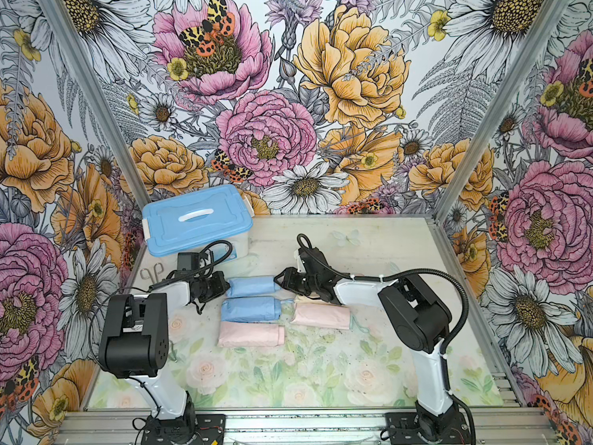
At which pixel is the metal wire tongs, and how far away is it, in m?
(157, 263), 1.079 m
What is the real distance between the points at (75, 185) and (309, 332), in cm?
78.2
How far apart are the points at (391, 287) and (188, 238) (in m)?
0.627
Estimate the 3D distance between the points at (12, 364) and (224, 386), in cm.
47.1
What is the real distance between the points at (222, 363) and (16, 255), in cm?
55.2
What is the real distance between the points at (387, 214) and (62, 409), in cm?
126.0
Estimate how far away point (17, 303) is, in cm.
64.2
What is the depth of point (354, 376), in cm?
84.4
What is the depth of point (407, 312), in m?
0.552
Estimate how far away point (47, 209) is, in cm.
71.7
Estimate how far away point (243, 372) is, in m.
0.849
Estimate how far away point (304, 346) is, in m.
0.899
